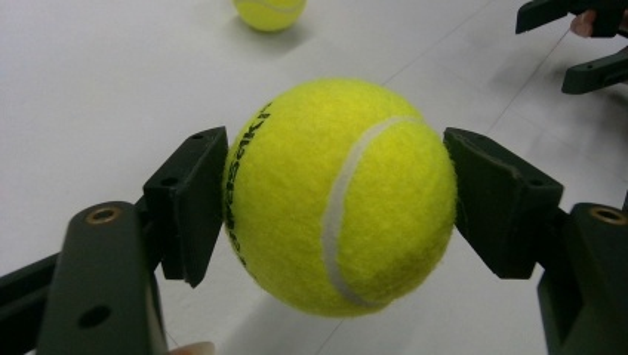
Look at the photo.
Measured from the camera, the closer of the yellow tennis ball at pixel [339, 198] and the spot at [225, 252] is the yellow tennis ball at pixel [339, 198].
Measured from the camera, the closer of the spot at [196, 148] and the spot at [461, 244] is the spot at [196, 148].
Measured from the camera, the closer of the spot at [430, 148] and the spot at [156, 163] is the spot at [430, 148].
Measured from the camera, the closer of the spot at [221, 235] and the spot at [339, 166] is the spot at [339, 166].
